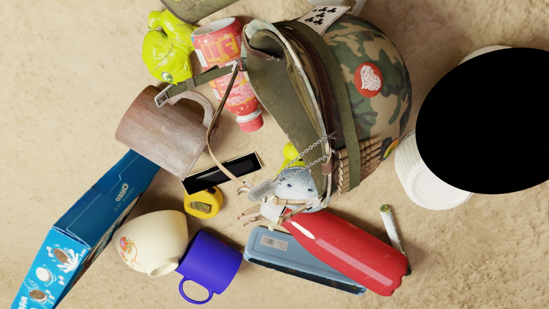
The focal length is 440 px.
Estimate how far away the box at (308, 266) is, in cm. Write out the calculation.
Endpoints: (243, 251), (366, 289)
Actual size ≈ 21.0 cm
Size in pixels = sqrt((366 - 243)^2 + (289 - 251)^2) = 129 px
Distance = focal length * actual size / size in pixels = 440 * 21.0 / 129 = 71.6 cm
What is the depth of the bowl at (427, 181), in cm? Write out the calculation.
Endpoints: (399, 143), (457, 207)
Actual size ≈ 11.3 cm
Size in pixels = sqrt((457 - 399)^2 + (207 - 143)^2) = 86 px
Distance = focal length * actual size / size in pixels = 440 * 11.3 / 86 = 57.8 cm
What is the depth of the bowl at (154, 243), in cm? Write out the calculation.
Endpoints: (111, 242), (188, 242)
Actual size ≈ 12.4 cm
Size in pixels = 188 - 111 = 77 px
Distance = focal length * actual size / size in pixels = 440 * 12.4 / 77 = 70.9 cm
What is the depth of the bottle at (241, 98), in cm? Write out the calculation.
Endpoints: (218, 19), (244, 132)
Actual size ≈ 14.2 cm
Size in pixels = sqrt((244 - 218)^2 + (132 - 19)^2) = 116 px
Distance = focal length * actual size / size in pixels = 440 * 14.2 / 116 = 53.9 cm
